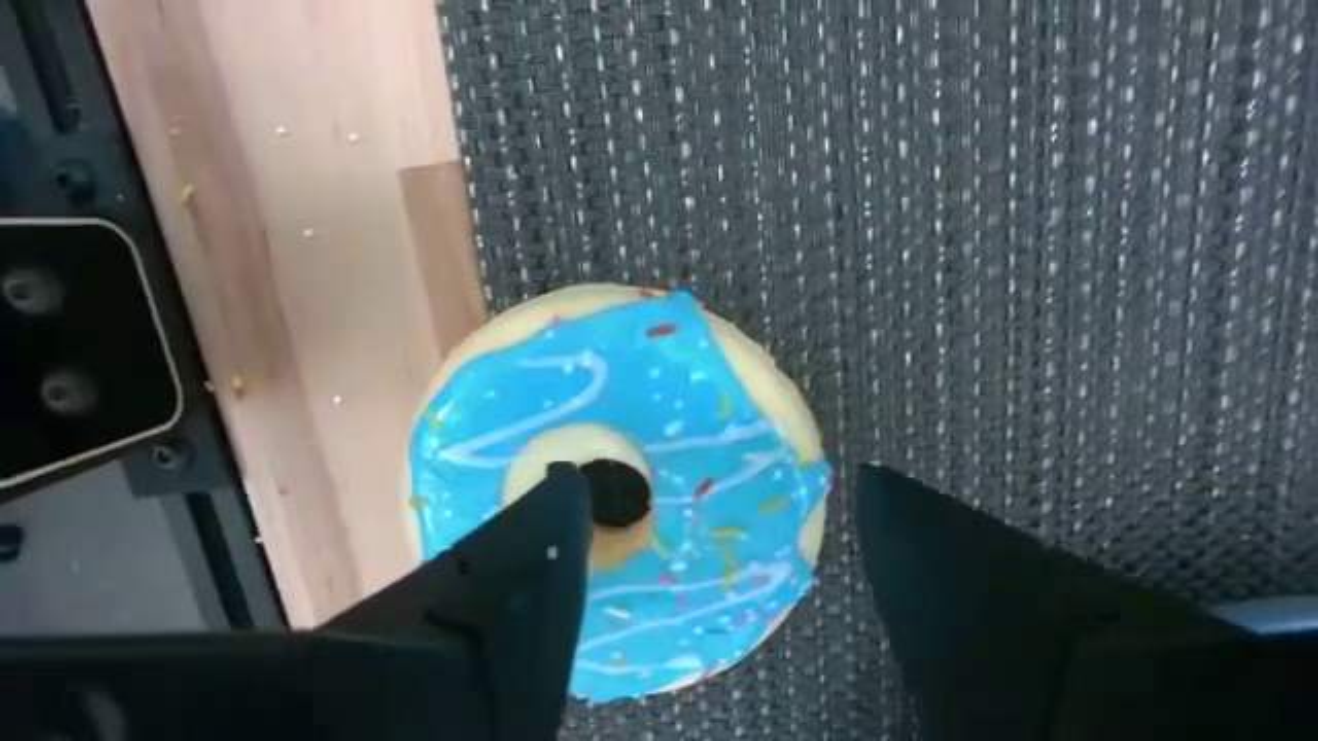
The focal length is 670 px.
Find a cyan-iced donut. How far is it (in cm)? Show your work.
Location: (660, 445)
Edges: (470, 336), (777, 626)
Apparent size = √((777 - 470)² + (626 - 336)²) = 422 px
Real size ≈ 7.1 cm
Depth = focal length · real size / apparent size = 670 · 7.1 / 422 = 11.3 cm
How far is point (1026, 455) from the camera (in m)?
0.134
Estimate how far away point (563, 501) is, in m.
0.091
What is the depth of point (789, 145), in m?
0.122
